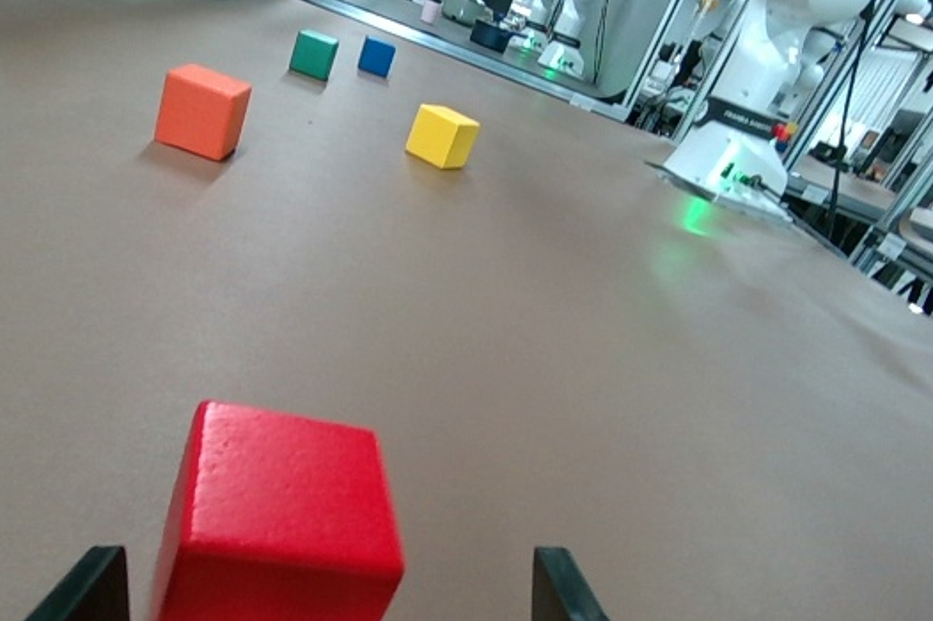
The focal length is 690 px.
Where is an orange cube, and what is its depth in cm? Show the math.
Position in the image: (201, 102)
Opposite edges: (163, 98), (242, 124)
Span in the image = sqrt((242 - 163)**2 + (124 - 98)**2) = 83 px
True span ~ 5.6 cm
Distance = focal length * true span / span in the image = 690 * 5.6 / 83 = 46.6 cm
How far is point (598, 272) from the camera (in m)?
0.563
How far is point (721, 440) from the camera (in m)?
0.366
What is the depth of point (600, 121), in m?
1.658
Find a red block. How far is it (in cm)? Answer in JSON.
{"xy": [281, 566], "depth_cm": 14.4}
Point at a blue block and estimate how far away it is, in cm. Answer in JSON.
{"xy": [378, 55], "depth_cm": 111.2}
